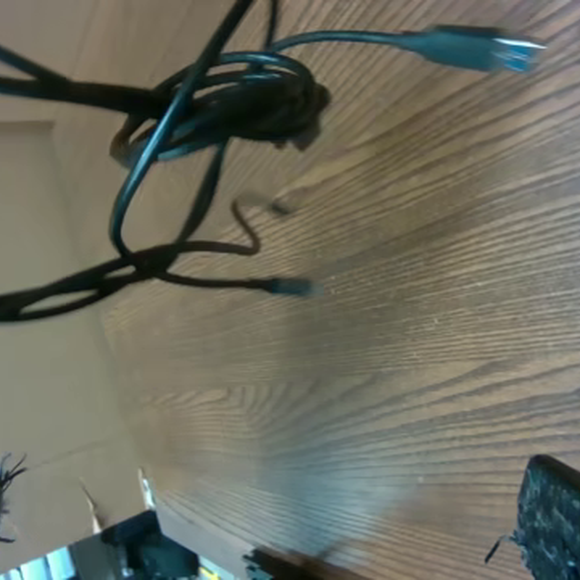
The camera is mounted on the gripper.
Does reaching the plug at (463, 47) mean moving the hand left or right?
right
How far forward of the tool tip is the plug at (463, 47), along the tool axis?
about 0.238 meters
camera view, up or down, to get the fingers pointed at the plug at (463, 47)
up
